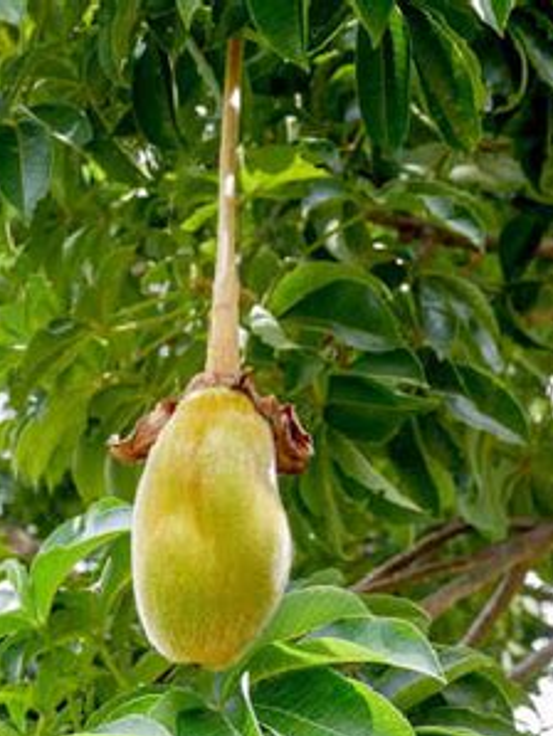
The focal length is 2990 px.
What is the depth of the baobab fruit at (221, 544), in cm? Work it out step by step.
Endpoints: (213, 387), (211, 669)
Real span ≈ 15.0 cm
Span in pixels = sqrt((213 - 211)^2 + (669 - 387)^2) = 282 px
Depth = focal length * real span / span in pixels = 2990 * 15.0 / 282 = 159.0 cm
